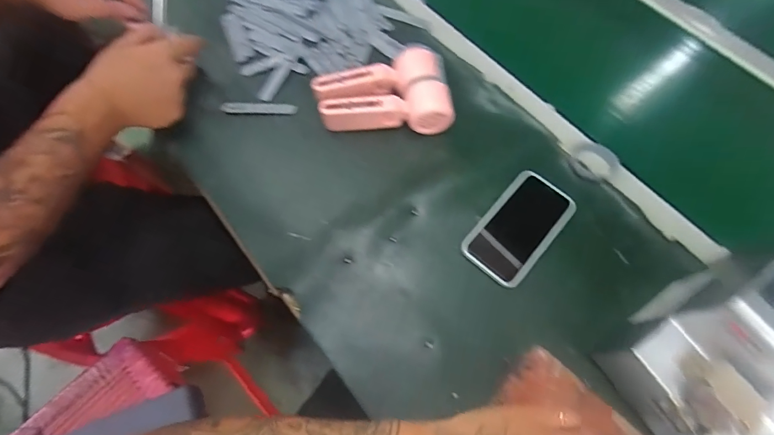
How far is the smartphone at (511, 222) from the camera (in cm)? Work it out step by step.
Edge pixels: (553, 185), (484, 271)
Actual span parallel to the image plane ≈ 13.5 cm
Span in the image = sqrt((553 - 484)^2 + (271 - 185)^2) = 110 px
Focal length ≈ 390 px
Distance = focal length * actual span / span in the image = 390 * 13.5 / 110 = 47.9 cm
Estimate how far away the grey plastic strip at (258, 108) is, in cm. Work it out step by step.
Edge pixels: (219, 107), (297, 109)
Actual span parallel to the image plane ≈ 10.7 cm
Span in the image = sqrt((297 - 219)^2 + (109 - 107)^2) = 78 px
Distance = focal length * actual span / span in the image = 390 * 10.7 / 78 = 53.5 cm
